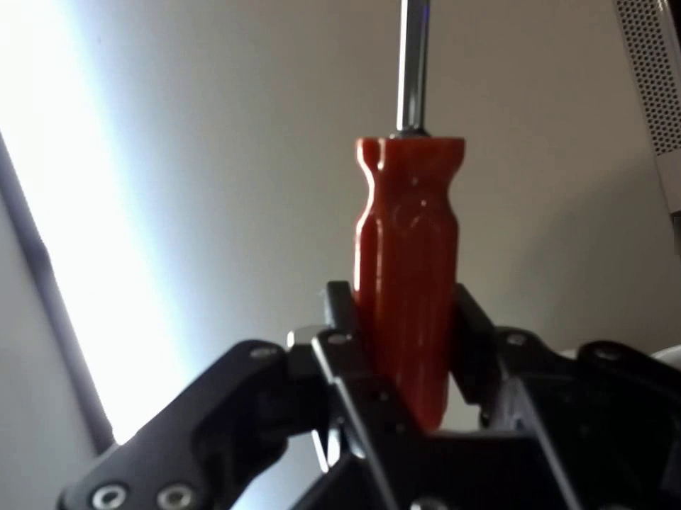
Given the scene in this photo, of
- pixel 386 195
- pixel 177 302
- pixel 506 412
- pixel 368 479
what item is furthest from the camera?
pixel 177 302

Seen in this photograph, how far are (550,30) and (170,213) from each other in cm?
25.8

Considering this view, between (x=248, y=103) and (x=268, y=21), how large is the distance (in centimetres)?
5.0

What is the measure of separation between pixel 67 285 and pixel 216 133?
5.71 inches

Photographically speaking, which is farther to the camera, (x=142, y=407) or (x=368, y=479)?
(x=142, y=407)

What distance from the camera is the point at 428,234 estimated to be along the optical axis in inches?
5.55

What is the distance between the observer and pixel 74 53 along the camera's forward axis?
1.090 ft

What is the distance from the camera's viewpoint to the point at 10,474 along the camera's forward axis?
293 millimetres

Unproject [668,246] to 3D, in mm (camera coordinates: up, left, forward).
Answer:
(5, -193, 321)

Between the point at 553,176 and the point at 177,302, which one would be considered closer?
the point at 553,176

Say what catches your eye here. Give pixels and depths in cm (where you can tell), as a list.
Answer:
- screwdriver (409, 212): 14.1 cm
- grille (658, 78): 45.6 cm
- shaft (414, 64)
- handle (408, 269): 14.2 cm

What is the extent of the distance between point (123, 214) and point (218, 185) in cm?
7.2

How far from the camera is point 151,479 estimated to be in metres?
0.081

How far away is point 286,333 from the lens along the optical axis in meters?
0.355

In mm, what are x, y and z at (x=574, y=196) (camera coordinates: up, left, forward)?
(35, -139, 320)

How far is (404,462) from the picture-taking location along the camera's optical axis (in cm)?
7.9

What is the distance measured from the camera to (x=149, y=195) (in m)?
0.346

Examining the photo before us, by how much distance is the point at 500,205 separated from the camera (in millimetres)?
325
